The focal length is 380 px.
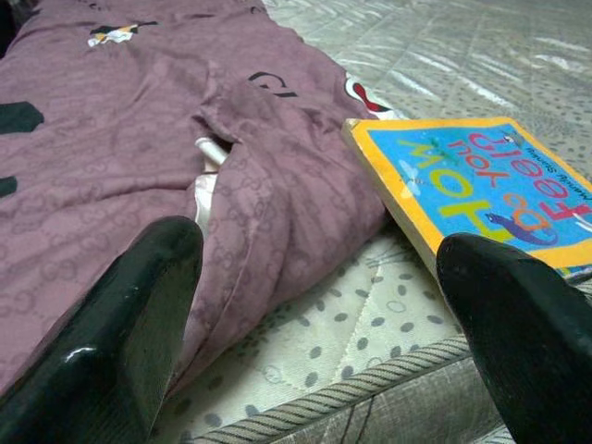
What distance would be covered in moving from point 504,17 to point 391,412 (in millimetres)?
927

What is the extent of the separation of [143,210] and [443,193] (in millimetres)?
200

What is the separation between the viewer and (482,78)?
0.530m

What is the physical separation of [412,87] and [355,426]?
44.6 centimetres

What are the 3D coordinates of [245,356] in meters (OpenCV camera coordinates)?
(-0.027, 0.070, 0.195)

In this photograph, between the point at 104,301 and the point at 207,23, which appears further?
the point at 207,23

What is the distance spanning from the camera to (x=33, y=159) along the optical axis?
0.997 ft

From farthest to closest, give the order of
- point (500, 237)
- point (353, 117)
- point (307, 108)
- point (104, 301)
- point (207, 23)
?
point (207, 23) → point (353, 117) → point (307, 108) → point (500, 237) → point (104, 301)

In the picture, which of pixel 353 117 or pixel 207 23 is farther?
pixel 207 23

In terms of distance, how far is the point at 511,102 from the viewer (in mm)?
466

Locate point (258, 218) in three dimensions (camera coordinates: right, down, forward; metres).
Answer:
(-0.019, -0.001, 0.180)

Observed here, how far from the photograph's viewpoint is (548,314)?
6.2cm

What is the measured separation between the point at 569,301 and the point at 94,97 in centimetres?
46.8

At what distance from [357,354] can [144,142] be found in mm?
247

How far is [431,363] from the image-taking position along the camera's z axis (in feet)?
0.639

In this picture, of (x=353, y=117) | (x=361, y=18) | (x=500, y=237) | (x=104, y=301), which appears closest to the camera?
(x=104, y=301)

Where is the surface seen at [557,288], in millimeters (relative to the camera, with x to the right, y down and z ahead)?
(46, 12, 66)

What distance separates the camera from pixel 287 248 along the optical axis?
0.187m

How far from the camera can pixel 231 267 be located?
0.529 ft

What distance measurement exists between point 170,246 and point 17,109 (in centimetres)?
42.7

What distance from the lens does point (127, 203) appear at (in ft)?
0.802

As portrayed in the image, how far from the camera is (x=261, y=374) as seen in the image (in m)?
0.187

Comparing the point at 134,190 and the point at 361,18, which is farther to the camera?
the point at 361,18
